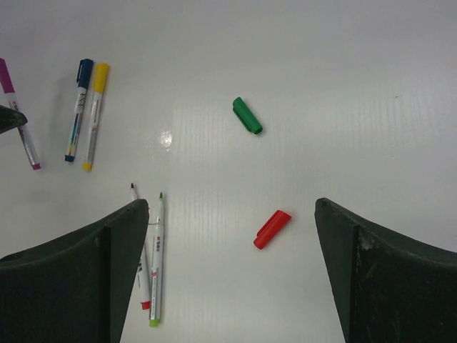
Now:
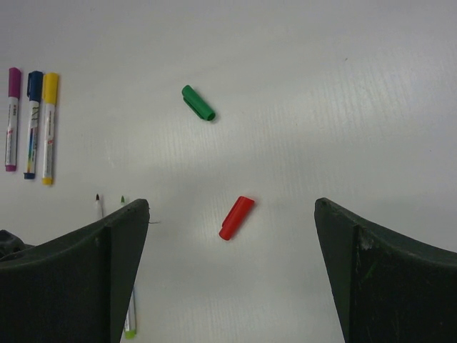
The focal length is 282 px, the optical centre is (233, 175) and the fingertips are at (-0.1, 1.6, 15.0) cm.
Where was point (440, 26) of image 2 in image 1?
out of view
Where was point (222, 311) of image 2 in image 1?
[246, 314]
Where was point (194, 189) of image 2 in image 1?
[233, 196]
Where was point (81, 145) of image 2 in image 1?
[124, 136]
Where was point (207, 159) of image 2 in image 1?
[249, 170]
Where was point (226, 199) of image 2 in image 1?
[264, 211]
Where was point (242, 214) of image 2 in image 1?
[278, 226]
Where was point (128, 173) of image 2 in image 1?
[167, 170]
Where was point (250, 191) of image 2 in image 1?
[288, 207]
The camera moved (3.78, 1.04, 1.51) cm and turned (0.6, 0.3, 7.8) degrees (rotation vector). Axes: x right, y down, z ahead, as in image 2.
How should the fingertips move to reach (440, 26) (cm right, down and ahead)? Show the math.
In image 1: out of view, so can't triangulate
Depth ~ 20.6 cm
Right of the camera ~ 15.4 cm
Down from the camera ~ -11.1 cm
Offset = (right, down, depth) - fingertips = (15.4, -11.1, 20.6) - (-0.1, 1.6, 15.0) = (15.5, -12.7, 5.6) cm
Between the fingers? no
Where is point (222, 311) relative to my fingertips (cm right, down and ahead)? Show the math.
In image 1: (246, 314)
Lens distortion: small
With the camera's turn undone = (246, 314) rotated by (-0.6, -0.3, -7.8) degrees = (264, 315)
Parallax in x = 264 - 222 = 42 px
Pixels from centre = 264 - 233 = 31 px
Depth = (focal length * move right - pixels from centre * move ahead) / parallax = (282 * 3.78 - 31 * 1.51) / 42 = (1065.96 - 46.81) / 42 = 1019.15 / 42 = 24.3 cm
Right of the camera ~ -0.9 cm
Down from the camera ~ 11.9 cm
Offset = (right, down, depth) - fingertips = (-0.9, 11.9, 24.3) - (-0.1, 1.6, 15.0) = (-0.8, 10.3, 9.3) cm
Between the fingers? no
